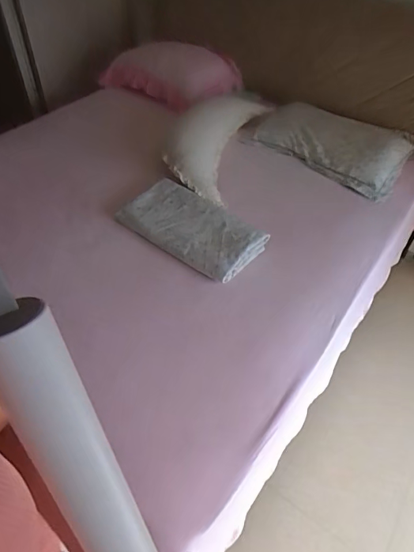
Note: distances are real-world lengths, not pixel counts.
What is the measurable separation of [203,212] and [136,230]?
0.821ft

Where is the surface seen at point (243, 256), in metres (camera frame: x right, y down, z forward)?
(0.120, -0.065, 1.293)

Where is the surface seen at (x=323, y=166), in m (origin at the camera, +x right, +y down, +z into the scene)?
(0.509, -0.477, 1.713)

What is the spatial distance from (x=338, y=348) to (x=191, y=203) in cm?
72.6

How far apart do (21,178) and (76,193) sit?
275 millimetres

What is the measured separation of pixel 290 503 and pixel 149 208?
111.6cm

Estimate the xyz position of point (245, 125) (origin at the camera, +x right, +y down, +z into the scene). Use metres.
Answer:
(0.176, -0.678, 1.772)

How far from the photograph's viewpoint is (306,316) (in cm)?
135.5

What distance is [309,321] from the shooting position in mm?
1332

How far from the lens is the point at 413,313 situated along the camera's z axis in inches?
69.35

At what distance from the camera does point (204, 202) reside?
1.447 meters

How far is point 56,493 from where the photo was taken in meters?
0.165

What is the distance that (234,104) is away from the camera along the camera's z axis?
5.960 ft

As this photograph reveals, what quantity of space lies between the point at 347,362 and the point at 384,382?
0.170 m

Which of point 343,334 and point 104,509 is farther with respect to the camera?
point 343,334

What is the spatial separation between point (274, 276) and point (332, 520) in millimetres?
818

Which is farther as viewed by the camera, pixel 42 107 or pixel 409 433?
pixel 42 107

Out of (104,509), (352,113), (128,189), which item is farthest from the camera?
(352,113)

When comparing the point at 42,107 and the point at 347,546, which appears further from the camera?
the point at 42,107

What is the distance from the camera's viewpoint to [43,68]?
7.764 ft

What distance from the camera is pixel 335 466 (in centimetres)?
133.5

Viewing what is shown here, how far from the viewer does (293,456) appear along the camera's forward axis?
4.368ft

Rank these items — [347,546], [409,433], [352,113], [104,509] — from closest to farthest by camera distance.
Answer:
1. [104,509]
2. [347,546]
3. [409,433]
4. [352,113]
